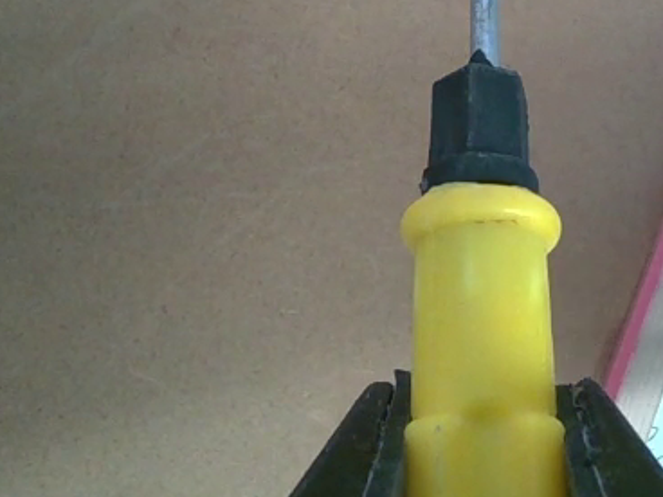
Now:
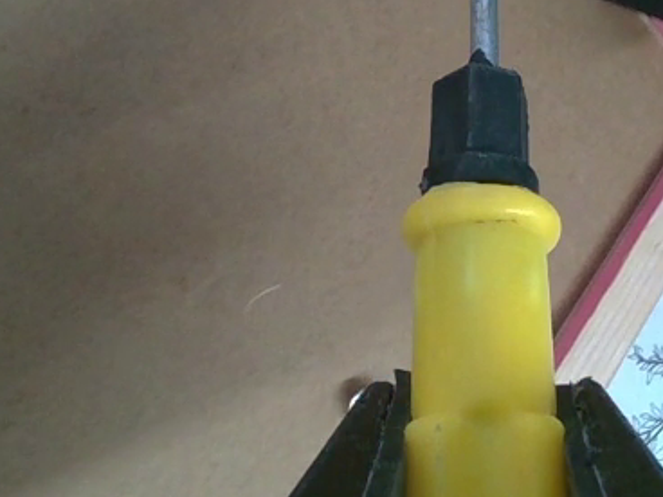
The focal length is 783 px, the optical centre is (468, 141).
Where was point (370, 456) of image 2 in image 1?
on the gripper
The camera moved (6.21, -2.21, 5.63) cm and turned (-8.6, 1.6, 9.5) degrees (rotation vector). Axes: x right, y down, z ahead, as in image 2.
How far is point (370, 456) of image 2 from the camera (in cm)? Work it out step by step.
Match in image 1: it moves with the camera, so can't triangulate
Estimated depth ≈ 7.2 cm
